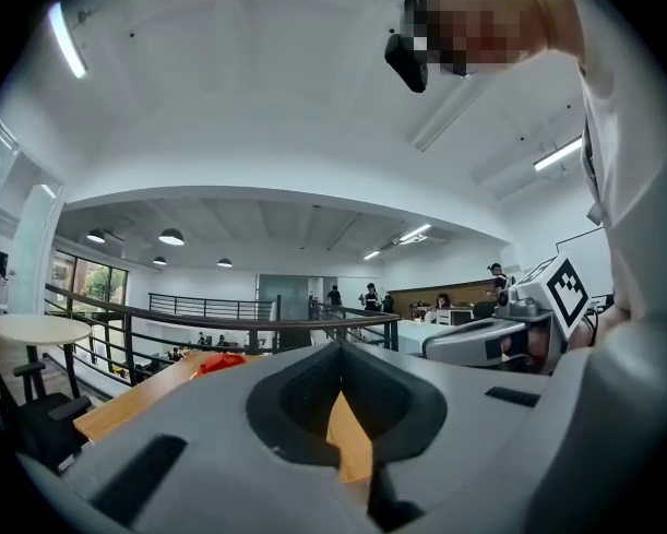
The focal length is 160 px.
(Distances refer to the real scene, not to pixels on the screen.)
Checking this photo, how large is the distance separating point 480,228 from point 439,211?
1124 millimetres

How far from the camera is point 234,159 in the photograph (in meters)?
1.368

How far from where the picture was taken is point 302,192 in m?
1.487

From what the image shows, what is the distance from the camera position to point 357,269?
703.0cm

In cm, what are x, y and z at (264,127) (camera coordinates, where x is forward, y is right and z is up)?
(154.0, -84.2, 168.1)

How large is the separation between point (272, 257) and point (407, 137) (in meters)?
5.826

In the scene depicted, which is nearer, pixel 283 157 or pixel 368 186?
pixel 283 157

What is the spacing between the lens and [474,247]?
3.854 metres

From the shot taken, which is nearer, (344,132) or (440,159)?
(344,132)

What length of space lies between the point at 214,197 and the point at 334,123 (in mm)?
1795

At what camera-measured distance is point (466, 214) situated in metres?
2.201

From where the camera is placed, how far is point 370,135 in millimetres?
1946

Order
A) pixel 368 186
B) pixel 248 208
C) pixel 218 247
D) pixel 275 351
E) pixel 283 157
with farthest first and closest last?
1. pixel 218 247
2. pixel 248 208
3. pixel 368 186
4. pixel 283 157
5. pixel 275 351

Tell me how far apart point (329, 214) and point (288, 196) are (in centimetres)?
343.2

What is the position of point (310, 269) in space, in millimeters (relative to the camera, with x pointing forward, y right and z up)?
(6581, -922, -89)

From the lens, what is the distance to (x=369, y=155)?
1.864 m

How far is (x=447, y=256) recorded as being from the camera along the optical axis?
4743 mm

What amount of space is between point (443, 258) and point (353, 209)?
461.5 cm

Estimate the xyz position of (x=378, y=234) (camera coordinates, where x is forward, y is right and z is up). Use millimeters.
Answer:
(5967, 1676, 1228)

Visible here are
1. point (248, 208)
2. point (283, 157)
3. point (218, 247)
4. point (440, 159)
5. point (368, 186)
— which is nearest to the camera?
point (283, 157)

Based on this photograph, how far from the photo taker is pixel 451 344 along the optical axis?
12.5cm

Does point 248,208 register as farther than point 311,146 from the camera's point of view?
Yes

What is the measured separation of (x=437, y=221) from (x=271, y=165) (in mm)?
2176
